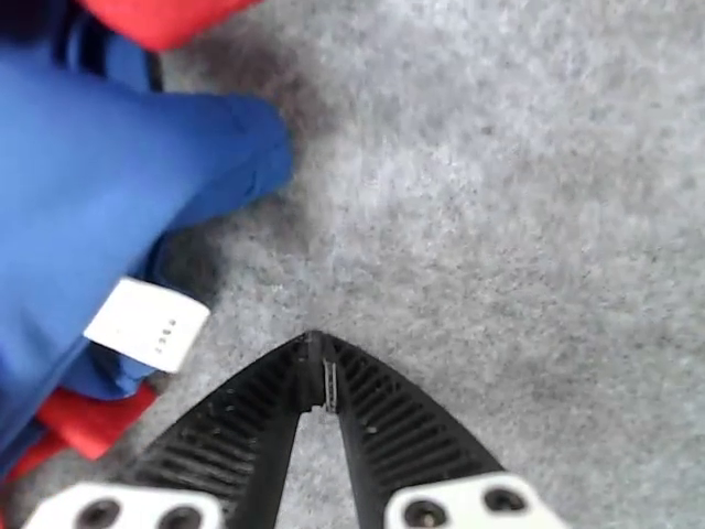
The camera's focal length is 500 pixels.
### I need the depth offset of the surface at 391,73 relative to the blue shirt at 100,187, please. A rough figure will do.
3 cm

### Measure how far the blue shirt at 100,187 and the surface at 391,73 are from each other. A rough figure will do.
6 cm

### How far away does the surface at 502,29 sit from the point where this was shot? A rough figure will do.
10 cm

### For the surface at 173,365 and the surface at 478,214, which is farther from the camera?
The surface at 478,214

